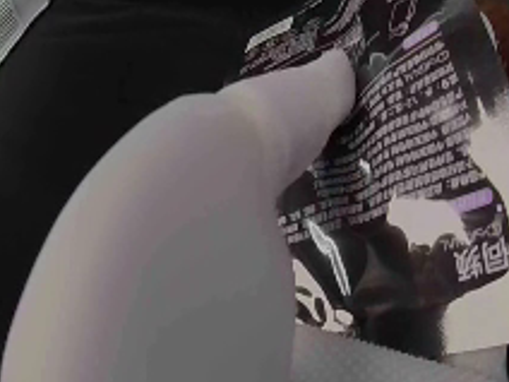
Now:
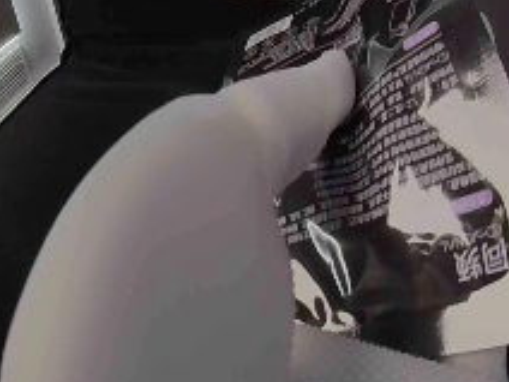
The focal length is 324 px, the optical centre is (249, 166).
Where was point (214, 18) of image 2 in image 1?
out of view
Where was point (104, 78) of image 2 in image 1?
[95, 10]
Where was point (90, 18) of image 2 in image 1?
out of view
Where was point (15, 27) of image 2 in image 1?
out of view
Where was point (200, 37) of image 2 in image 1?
out of view
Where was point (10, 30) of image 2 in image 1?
out of view
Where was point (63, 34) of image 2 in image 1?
out of view
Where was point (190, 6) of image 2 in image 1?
out of view
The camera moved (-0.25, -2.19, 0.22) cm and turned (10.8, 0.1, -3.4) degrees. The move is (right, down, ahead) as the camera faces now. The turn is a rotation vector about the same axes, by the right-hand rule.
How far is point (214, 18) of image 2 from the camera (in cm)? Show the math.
Match in image 1: out of view, so can't triangulate
Depth by eye ≈ 124.4 cm
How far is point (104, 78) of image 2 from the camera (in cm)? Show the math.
Match in image 1: (95, 10)
Lens distortion: too large to triangulate
Depth by eye ≈ 130.2 cm
